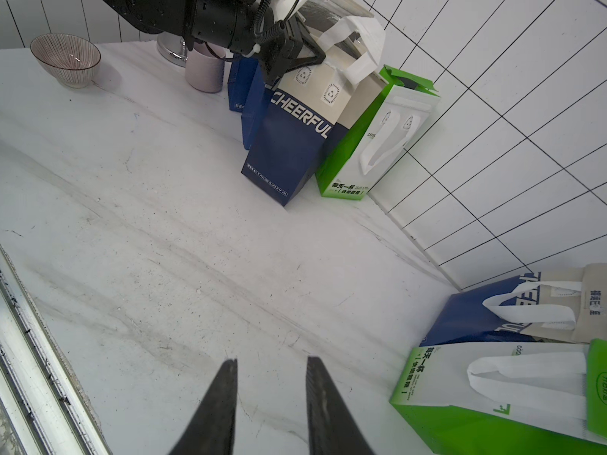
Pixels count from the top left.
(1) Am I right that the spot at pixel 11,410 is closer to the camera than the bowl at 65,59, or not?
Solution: Yep.
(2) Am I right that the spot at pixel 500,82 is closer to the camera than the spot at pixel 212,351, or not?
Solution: Nope.
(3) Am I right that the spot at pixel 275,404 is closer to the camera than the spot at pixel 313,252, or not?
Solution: Yep.
